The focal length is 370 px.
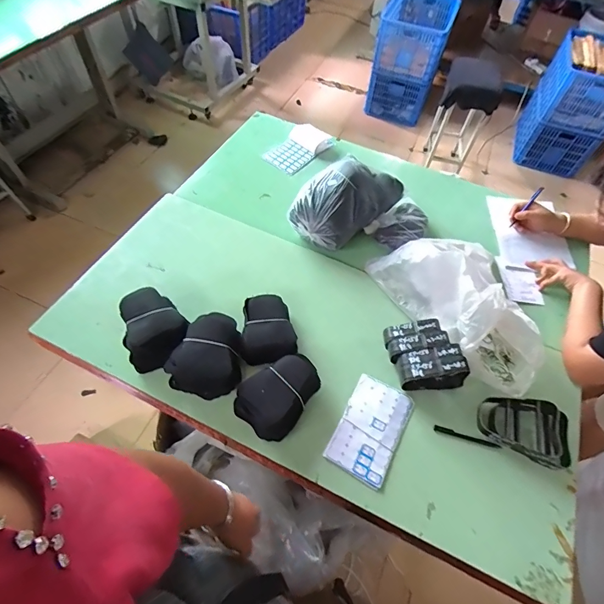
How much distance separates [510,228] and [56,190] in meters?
2.09

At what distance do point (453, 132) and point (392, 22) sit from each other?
75.6cm

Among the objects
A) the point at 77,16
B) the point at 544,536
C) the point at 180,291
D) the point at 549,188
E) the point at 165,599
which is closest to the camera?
the point at 165,599

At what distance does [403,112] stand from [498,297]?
224.4cm

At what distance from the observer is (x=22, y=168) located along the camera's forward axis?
1.80 metres

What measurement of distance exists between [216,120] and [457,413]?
2404mm

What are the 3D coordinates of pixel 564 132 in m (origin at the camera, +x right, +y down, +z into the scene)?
(1.552, -1.003, 2.166)

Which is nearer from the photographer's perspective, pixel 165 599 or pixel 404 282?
pixel 165 599

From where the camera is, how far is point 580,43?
2.08 m

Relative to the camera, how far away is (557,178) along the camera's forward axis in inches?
90.78

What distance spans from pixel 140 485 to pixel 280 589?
1.564ft

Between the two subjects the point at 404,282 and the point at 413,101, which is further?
the point at 413,101

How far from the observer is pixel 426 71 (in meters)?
2.29

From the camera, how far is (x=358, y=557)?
4.036 ft

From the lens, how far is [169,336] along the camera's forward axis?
0.75m

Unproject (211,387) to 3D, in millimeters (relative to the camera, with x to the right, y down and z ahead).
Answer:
(-181, 171, 732)

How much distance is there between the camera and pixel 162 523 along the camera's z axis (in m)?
0.25

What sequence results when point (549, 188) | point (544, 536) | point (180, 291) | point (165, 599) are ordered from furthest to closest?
point (549, 188) → point (180, 291) → point (544, 536) → point (165, 599)

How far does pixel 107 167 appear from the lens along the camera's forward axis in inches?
80.68

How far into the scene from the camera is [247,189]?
1.12 m

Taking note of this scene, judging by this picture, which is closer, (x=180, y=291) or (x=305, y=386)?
(x=305, y=386)

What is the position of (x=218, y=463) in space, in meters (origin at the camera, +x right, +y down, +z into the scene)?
(-0.217, 0.420, 0.952)

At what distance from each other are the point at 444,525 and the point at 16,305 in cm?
174.4
